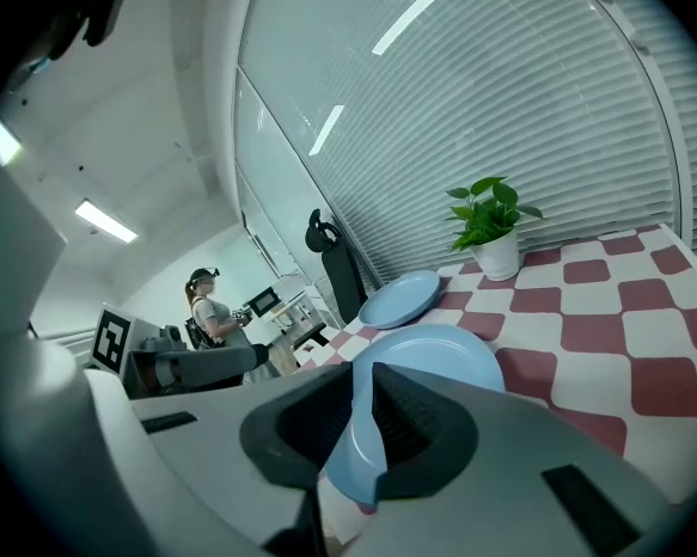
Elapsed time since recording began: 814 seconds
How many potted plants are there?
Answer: One potted plant.
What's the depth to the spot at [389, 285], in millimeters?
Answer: 609 mm.
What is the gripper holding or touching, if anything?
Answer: The gripper appears to be holding the edge of a light blue plate.
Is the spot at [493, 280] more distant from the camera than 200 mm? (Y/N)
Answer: Y.
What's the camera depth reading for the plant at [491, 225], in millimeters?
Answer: 275 mm.
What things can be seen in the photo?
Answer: There are light blue plates, a potted plant, a checkered tablecloth, window blinds, a black chair, a person and ceiling lights.
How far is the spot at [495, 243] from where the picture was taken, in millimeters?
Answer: 273 mm.
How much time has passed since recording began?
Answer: 814 seconds
